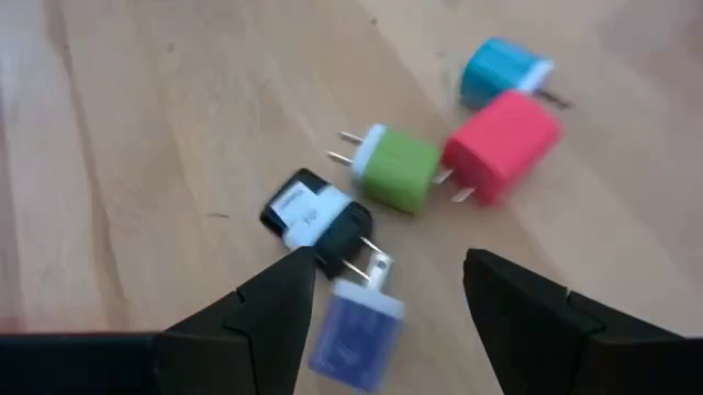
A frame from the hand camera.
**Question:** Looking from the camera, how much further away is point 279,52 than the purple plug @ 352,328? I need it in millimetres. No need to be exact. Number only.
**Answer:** 70

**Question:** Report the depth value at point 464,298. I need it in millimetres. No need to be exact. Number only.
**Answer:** 146

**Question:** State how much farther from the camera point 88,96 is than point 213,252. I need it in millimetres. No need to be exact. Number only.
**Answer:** 37

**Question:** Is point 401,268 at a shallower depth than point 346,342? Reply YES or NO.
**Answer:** NO

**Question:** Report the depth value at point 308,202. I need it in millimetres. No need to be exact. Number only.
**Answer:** 135

